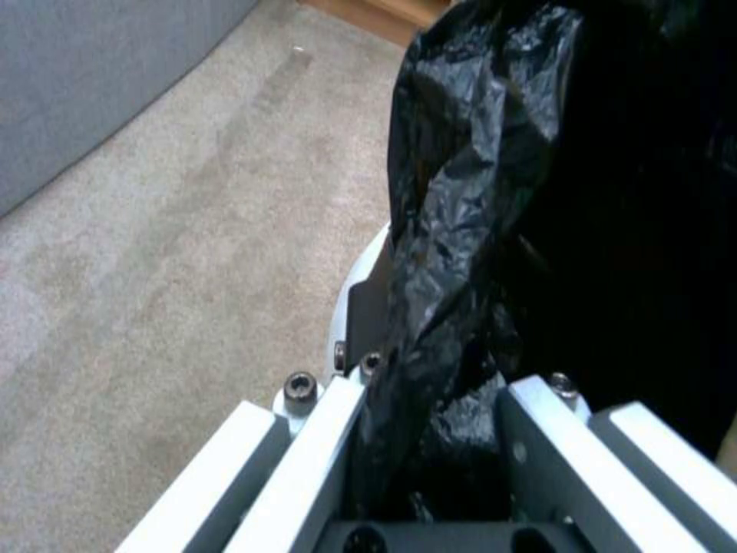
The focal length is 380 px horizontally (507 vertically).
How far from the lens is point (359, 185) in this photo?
63.7cm

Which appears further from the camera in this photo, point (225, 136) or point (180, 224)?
point (225, 136)

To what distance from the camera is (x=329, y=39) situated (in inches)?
34.79

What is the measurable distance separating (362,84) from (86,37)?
486 mm

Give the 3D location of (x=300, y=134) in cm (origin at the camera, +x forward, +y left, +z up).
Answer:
(67.5, 12.2, 19.2)

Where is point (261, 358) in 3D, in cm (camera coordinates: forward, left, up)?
(43.8, 12.4, -7.0)

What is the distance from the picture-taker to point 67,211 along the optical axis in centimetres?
48.6

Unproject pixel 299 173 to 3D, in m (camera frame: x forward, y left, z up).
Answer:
(0.619, 0.114, 0.128)

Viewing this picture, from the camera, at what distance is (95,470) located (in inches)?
13.69

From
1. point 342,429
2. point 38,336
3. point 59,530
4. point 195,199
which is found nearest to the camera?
point 342,429

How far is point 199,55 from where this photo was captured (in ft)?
2.345

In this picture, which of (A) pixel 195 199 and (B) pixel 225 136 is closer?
(A) pixel 195 199

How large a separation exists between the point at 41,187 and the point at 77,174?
44 mm

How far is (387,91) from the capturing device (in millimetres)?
822

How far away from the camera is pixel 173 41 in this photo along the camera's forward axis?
64.1cm

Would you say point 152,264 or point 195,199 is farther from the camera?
point 195,199

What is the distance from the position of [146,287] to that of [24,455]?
16.5 cm

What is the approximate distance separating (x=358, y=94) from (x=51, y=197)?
53.4 centimetres

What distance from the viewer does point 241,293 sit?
0.478m

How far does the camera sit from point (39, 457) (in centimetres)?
34.4

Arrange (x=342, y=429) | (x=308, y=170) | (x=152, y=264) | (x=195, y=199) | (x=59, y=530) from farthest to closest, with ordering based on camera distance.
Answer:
(x=308, y=170), (x=195, y=199), (x=152, y=264), (x=59, y=530), (x=342, y=429)

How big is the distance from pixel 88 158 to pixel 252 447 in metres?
0.612

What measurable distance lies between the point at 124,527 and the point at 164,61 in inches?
21.55
